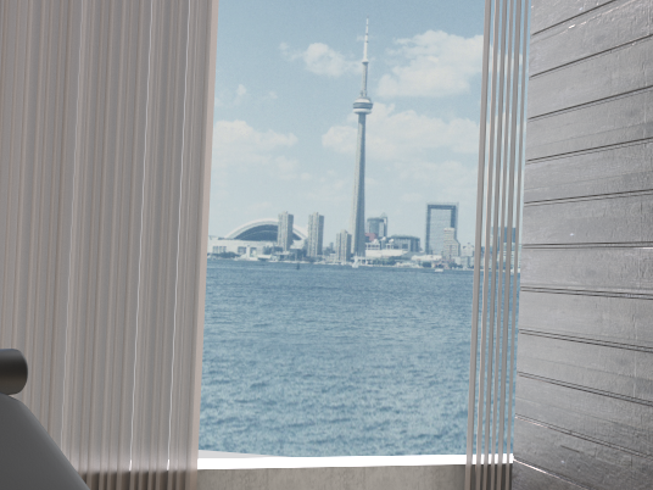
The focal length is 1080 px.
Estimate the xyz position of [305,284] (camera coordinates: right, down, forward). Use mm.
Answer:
(-651, 1228, 33565)

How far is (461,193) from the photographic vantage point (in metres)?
32.5

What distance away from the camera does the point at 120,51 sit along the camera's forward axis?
3342 millimetres

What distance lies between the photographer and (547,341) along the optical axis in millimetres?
3020

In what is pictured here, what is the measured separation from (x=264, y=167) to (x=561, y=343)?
103 feet

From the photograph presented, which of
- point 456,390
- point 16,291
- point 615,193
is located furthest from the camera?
point 456,390

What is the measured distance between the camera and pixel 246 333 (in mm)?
33953

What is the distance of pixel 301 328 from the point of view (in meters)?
33.5

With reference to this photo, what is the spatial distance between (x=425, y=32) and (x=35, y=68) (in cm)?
3046

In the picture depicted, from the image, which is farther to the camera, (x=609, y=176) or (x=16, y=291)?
(x=16, y=291)

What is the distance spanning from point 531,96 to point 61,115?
4.64 ft

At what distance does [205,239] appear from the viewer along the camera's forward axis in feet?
11.3

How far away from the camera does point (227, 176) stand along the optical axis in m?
34.3

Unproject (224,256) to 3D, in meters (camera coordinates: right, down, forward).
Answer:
(-3.19, 0.37, 34.22)

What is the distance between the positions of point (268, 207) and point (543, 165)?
102 ft

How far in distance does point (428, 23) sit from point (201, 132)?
3037 centimetres

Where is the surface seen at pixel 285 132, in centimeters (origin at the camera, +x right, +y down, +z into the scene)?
(-126, -351, 3386)

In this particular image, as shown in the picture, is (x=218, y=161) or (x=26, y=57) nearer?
(x=26, y=57)

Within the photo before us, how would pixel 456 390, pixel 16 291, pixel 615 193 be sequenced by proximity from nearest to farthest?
1. pixel 615 193
2. pixel 16 291
3. pixel 456 390

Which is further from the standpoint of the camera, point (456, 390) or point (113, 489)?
point (456, 390)

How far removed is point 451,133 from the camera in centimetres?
3264

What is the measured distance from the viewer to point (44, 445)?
1792mm

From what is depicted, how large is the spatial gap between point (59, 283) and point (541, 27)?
5.32ft
